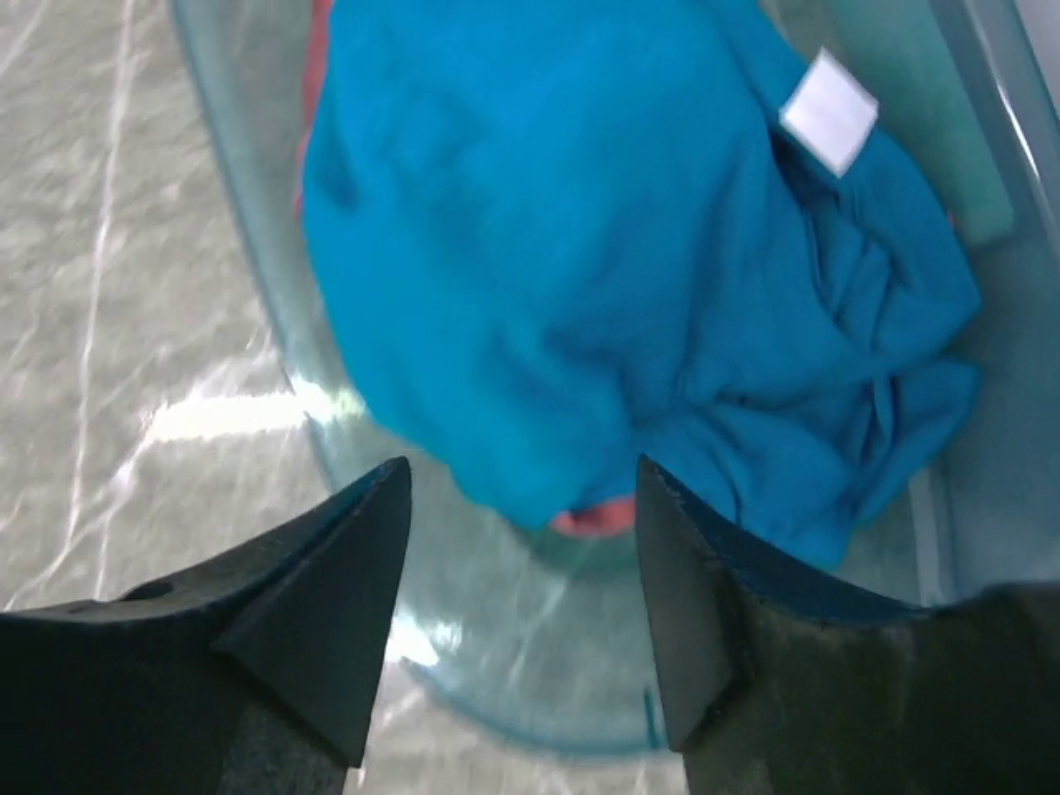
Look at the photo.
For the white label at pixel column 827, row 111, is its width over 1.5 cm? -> yes
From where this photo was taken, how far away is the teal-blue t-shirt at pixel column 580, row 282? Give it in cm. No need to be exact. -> 18 cm
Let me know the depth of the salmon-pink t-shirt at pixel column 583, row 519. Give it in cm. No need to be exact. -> 27 cm
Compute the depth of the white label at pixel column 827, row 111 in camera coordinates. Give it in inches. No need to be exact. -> 7 in
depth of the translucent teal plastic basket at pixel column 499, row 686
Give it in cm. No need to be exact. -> 30 cm
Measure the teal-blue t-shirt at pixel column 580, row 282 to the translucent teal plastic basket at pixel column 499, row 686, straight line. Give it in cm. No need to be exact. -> 21 cm
